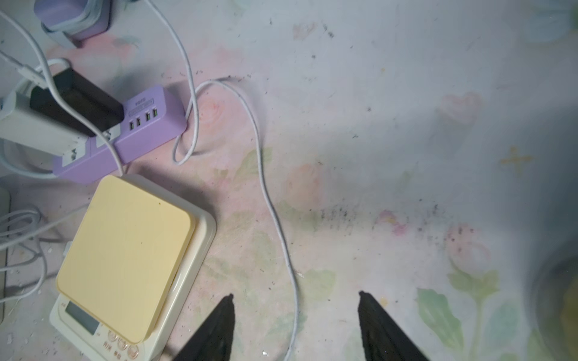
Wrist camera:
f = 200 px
Question: The gripper must shift which way to line up with the purple power strip, left or right?
Answer: left

Question: With respect to the gripper, is the black charger located on the left or on the right?
Answer: left

Question: Project the fingertip-to-purple power strip vector onto the approach axis: how long is it? Answer in centimetres. Just the number.
Answer: 17.4

Question: How far should I advance the hand so its fingertips are level with the black charger? Answer in centimetres. Just the number.
Answer: 15.8

Question: How much should the hand move up or down, in its own frame, to line up with the black charger? Answer in centimetres.
Answer: up by 7.3

